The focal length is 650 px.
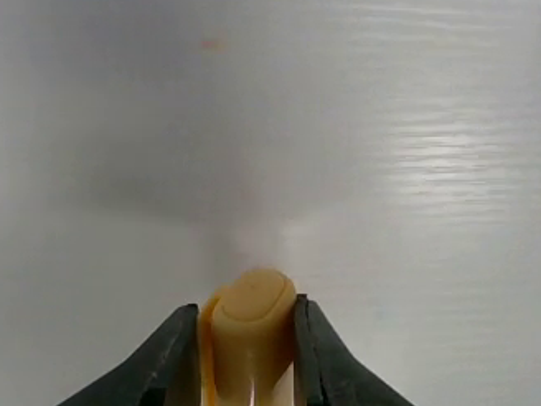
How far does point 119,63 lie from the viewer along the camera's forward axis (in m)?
0.150

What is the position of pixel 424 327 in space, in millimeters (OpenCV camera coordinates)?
(46, 37, 192)

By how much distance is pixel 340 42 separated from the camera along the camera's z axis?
0.151 m

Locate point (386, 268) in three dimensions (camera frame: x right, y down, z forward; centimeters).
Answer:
(3.2, 1.8, 18.1)

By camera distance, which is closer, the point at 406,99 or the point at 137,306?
the point at 406,99

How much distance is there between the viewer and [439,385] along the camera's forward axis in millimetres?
204

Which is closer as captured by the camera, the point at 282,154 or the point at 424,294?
the point at 282,154

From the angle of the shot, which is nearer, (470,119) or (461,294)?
(470,119)

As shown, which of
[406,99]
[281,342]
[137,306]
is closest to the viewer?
[281,342]

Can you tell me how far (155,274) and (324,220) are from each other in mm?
48

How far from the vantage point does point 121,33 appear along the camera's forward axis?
0.483 feet

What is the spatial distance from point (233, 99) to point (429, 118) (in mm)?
48

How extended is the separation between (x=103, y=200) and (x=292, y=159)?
49mm

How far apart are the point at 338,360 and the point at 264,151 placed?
0.071 metres

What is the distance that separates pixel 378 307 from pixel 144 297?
0.067 meters

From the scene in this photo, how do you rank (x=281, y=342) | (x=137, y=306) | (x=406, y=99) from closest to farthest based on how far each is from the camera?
(x=281, y=342) < (x=406, y=99) < (x=137, y=306)

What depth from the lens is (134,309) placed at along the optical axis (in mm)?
184

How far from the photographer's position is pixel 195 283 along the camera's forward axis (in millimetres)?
180

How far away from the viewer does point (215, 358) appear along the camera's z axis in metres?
0.137

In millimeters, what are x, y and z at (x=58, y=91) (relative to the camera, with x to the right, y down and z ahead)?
(-49, -26, 153)

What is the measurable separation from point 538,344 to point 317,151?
0.096 m

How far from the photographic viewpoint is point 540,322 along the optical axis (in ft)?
0.634

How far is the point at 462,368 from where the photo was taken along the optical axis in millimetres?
201
